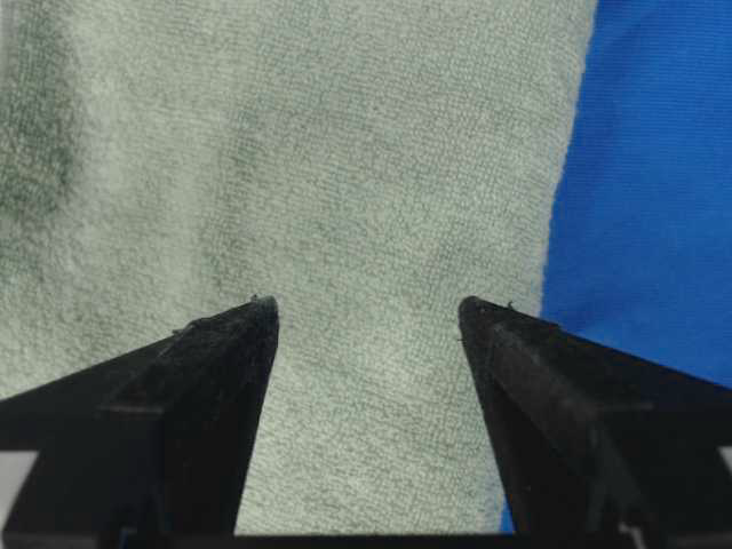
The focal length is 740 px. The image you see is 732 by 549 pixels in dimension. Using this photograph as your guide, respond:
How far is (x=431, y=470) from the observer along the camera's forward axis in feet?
0.786

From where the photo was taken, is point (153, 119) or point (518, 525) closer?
point (518, 525)

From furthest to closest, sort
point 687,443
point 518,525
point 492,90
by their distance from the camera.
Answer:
point 492,90 > point 518,525 > point 687,443

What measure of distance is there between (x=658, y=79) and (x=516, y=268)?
90 millimetres

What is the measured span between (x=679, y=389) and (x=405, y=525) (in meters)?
0.160

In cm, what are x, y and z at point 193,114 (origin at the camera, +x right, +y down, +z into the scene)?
(-5.3, -5.4, 23.4)

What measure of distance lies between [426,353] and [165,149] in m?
0.106

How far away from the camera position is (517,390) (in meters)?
0.119

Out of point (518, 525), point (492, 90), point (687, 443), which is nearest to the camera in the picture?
point (687, 443)

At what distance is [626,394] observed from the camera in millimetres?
94

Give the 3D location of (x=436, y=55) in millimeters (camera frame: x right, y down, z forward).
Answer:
(23, -70, 227)

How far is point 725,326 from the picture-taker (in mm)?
274

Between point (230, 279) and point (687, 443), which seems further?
point (230, 279)

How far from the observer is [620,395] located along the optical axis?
0.094 m

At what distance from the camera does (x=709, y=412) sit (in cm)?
8.8

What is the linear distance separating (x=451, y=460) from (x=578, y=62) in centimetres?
13.5

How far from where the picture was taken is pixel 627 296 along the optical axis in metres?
0.275

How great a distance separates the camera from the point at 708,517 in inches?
3.07

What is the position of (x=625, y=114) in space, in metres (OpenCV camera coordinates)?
(0.096, -0.062, 0.270)

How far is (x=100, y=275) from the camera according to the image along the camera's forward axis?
24.5 cm

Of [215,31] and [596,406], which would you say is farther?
[215,31]

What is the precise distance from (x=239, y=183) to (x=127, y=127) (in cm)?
4.0

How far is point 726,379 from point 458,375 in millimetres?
108
